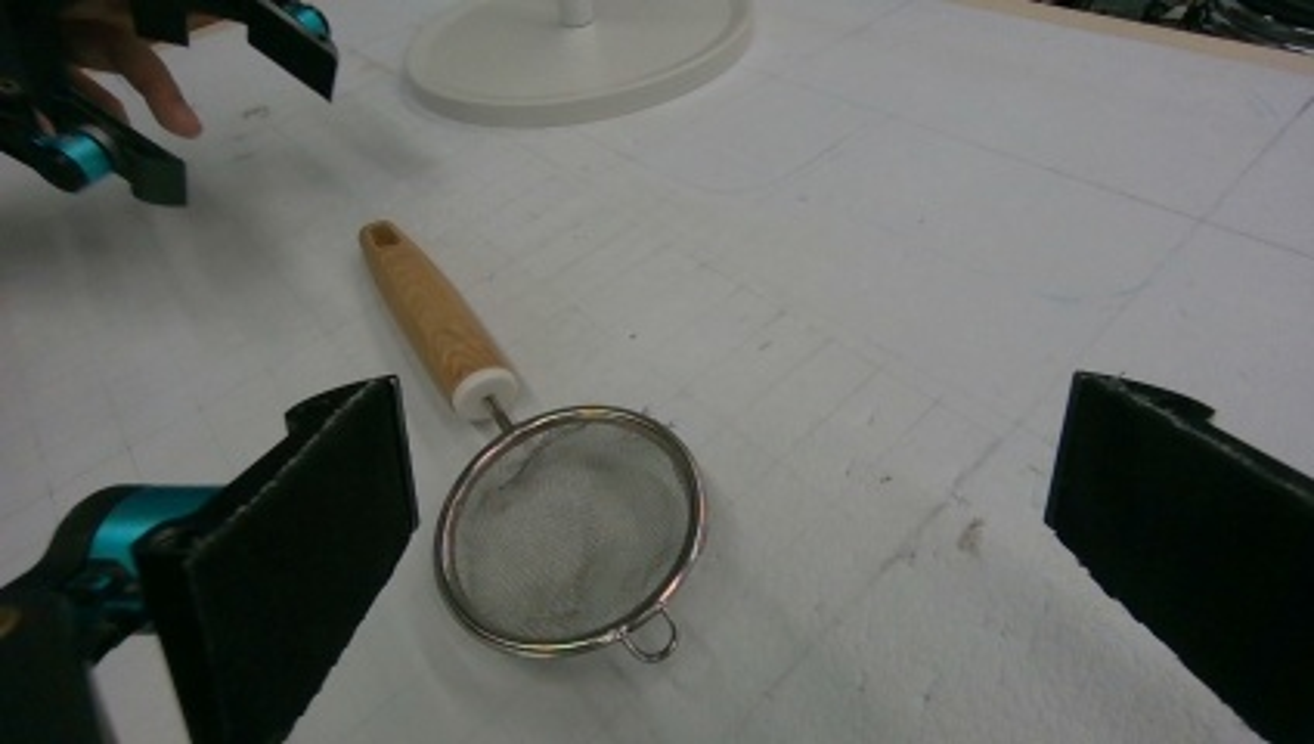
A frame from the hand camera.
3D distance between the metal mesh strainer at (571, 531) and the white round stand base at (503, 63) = 296 millimeters
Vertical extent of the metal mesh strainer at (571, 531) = 21 millimeters
